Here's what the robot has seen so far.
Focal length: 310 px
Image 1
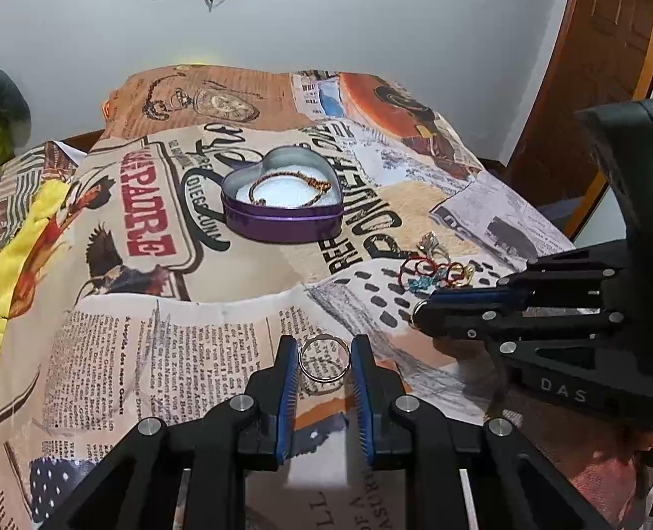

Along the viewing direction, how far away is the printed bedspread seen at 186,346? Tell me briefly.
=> Its depth is about 157 mm.
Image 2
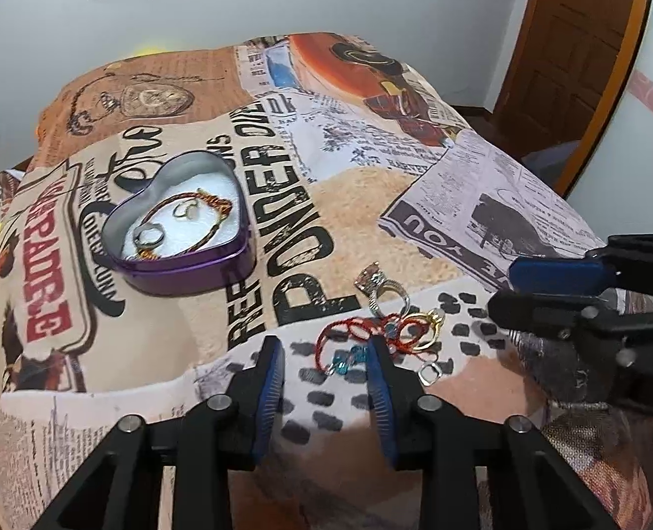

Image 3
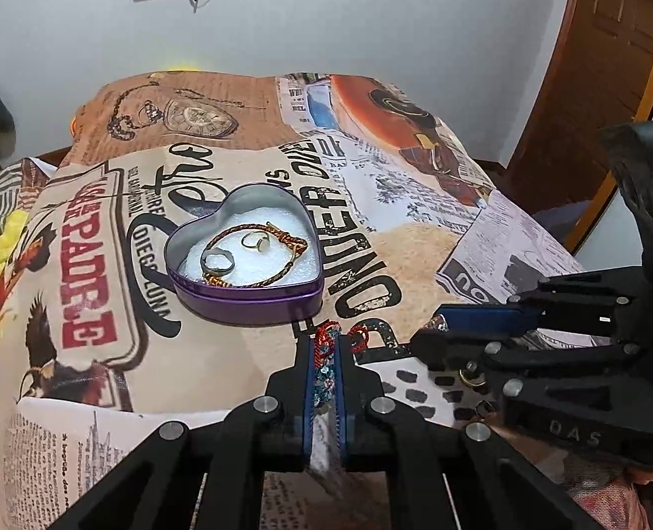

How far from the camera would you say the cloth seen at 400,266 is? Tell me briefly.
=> Looks like 201 mm.
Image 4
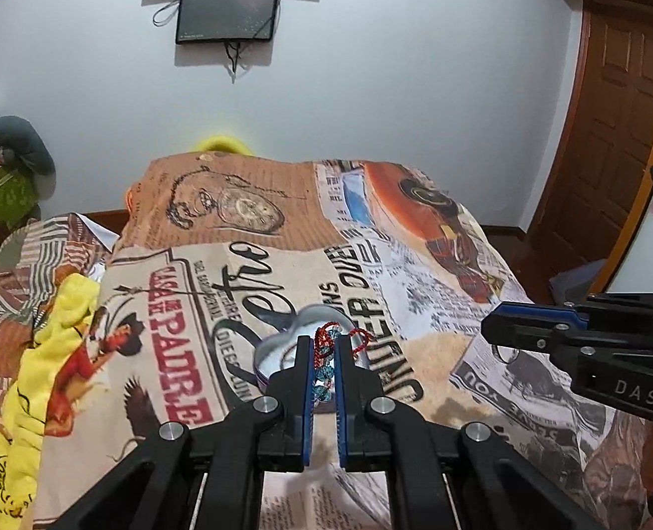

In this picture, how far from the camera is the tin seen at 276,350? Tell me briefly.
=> Somewhere near 262 mm.
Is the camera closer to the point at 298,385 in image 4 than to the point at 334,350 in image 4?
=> Yes.
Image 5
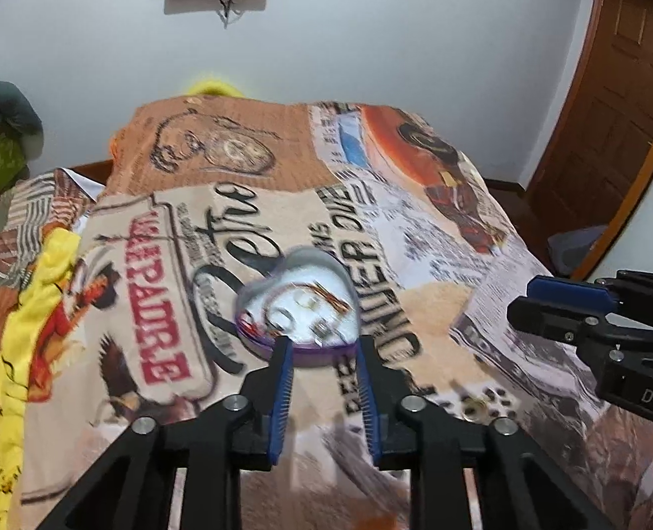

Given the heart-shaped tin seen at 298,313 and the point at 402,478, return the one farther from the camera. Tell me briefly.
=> The heart-shaped tin seen at 298,313 is the farther one.
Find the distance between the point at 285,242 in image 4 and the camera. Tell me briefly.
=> I'd estimate 501 mm.
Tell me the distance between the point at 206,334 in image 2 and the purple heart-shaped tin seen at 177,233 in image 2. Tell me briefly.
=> Roughly 64 mm.
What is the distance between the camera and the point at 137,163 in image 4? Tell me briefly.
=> It's roughly 1172 mm from the lens.
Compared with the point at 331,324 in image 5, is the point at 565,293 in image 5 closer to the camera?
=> Yes.
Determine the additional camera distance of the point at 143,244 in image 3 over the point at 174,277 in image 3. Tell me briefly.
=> Estimated 39 mm.
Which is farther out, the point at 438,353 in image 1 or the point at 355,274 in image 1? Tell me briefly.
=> The point at 355,274 in image 1 is further.
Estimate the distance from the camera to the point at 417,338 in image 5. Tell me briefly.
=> I'd estimate 232 mm.
